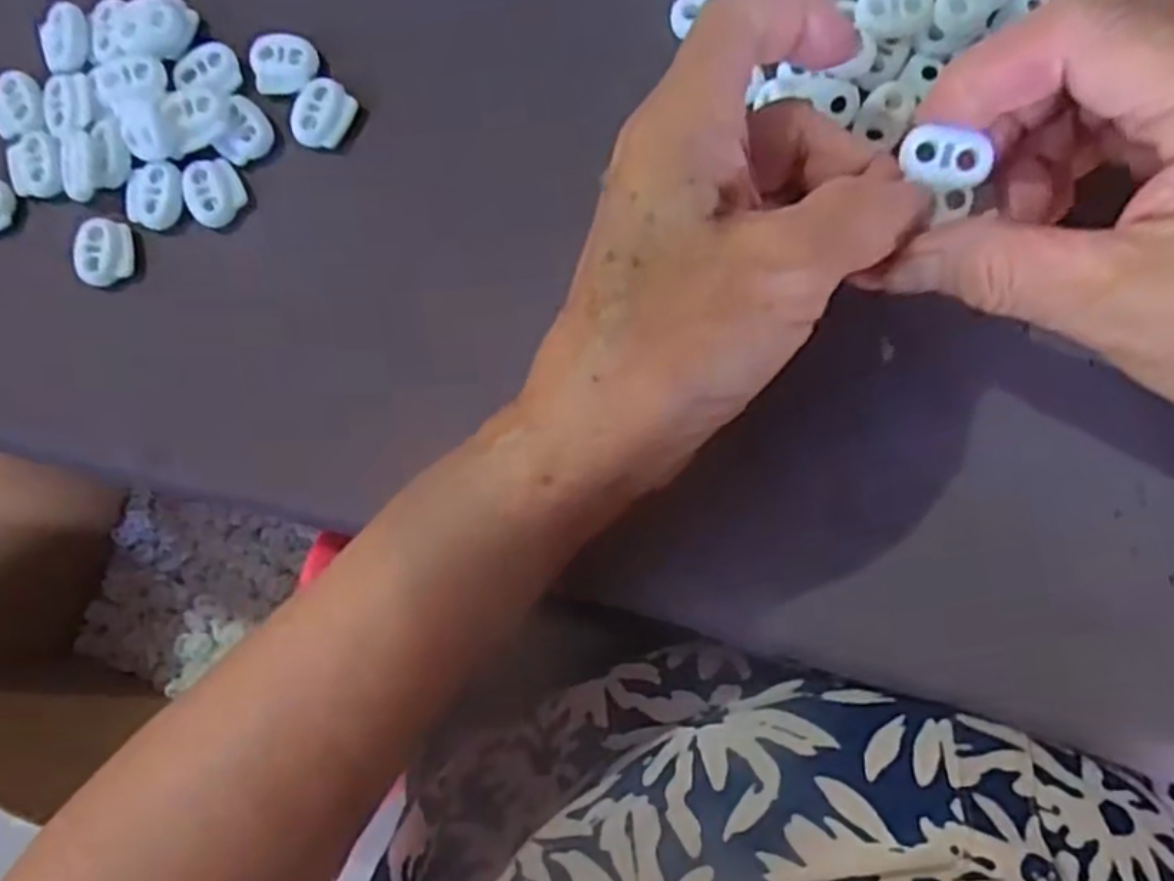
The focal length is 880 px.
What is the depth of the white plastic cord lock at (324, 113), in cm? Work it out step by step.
Edges: (339, 82), (302, 146)
True size ≈ 2.4 cm
Size in the image = sqrt((339 - 302)^2 + (146 - 82)^2) = 74 px
Depth = focal length * true size / size in the image = 880 * 2.4 / 74 = 28.5 cm
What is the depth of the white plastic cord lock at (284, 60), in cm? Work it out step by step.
Edges: (248, 61), (320, 61)
True size ≈ 2.4 cm
Size in the image = 320 - 248 = 72 px
Depth = focal length * true size / size in the image = 880 * 2.4 / 72 = 29.3 cm
